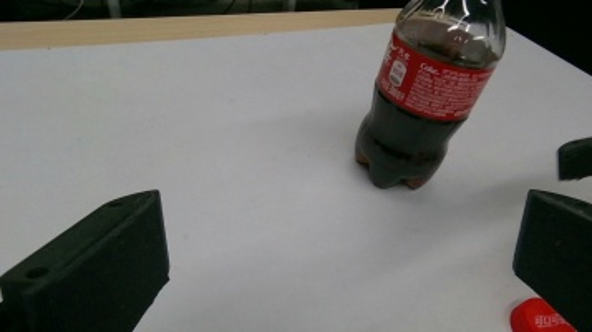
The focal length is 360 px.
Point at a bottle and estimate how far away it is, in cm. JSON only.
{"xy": [417, 107], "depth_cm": 21.1}
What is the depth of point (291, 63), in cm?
35.2
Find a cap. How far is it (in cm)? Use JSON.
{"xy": [543, 327], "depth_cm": 19.3}
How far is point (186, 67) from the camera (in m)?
0.31
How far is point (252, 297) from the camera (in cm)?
18.4
